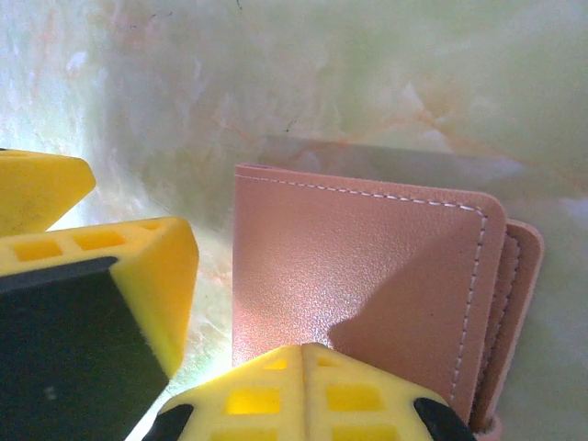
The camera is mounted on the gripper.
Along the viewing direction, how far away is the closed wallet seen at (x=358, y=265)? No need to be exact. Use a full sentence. In this image, the depth of the closed wallet seen at (x=358, y=265) is roughly 88 mm.
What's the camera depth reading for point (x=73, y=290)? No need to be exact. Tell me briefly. The image puts point (x=73, y=290) at a depth of 64 mm.
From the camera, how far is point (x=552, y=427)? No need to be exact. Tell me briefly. The range from the camera to point (x=552, y=427) is 74 mm.
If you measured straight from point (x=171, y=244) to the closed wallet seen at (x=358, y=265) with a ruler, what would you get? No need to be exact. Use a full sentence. Measured in 3D, the distance from point (x=171, y=244) to the closed wallet seen at (x=358, y=265) is 47 mm.
